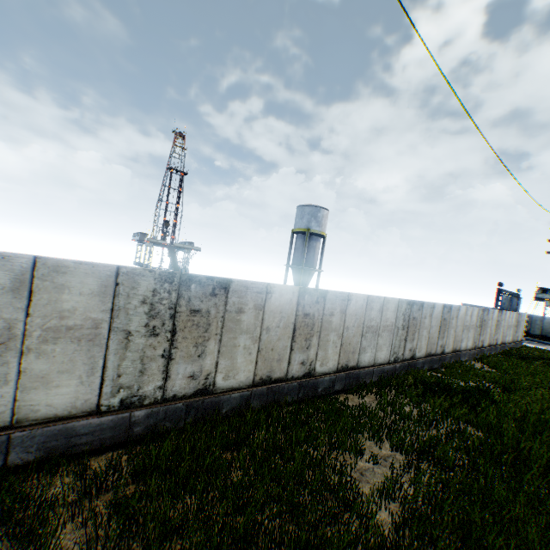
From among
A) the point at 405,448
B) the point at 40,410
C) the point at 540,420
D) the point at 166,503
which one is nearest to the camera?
the point at 166,503

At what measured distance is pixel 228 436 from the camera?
21.0ft

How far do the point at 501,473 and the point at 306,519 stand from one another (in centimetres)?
526

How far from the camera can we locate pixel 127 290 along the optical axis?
550cm

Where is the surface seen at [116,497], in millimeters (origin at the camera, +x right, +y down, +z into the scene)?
(-2500, 3503, 4336)

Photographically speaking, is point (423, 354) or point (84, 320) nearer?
point (84, 320)

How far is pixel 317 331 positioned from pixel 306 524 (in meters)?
5.21

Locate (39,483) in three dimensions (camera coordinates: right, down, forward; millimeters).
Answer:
(-3679, 3250, 4289)

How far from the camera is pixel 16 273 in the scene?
176 inches

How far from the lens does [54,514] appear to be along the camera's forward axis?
12.7 feet

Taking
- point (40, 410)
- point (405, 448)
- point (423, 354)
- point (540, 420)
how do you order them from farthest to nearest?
point (423, 354), point (540, 420), point (405, 448), point (40, 410)

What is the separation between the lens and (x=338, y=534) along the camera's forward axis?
4.40 meters

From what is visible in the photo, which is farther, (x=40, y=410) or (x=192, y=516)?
(x=40, y=410)

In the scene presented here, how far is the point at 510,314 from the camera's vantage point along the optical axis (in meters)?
24.8

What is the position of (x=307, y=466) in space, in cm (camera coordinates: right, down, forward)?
(70, 418, 601)

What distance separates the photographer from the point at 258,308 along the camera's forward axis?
752 cm

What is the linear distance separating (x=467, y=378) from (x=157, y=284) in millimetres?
15935

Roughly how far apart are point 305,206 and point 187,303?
95.5 ft

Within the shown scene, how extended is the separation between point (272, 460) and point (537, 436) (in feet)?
26.6

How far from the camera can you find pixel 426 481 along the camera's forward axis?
5.92m

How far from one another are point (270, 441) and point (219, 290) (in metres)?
3.57

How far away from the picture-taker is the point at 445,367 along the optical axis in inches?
622

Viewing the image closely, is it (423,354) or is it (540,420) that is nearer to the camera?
(540,420)
